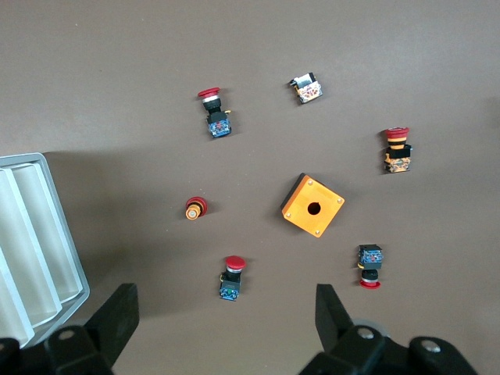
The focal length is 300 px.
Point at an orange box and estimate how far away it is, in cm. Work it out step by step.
Position in the image: (311, 205)
Edge pixels: (298, 226), (324, 186)
Apparent size = √((324 - 298)² + (226 - 186)²) = 48 px
Real size ≈ 7.7 cm
Depth = focal length · real size / apparent size = 300 · 7.7 / 48 = 48.1 cm
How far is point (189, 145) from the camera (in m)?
0.529
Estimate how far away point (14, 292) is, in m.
0.408
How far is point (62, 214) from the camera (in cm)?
54.9
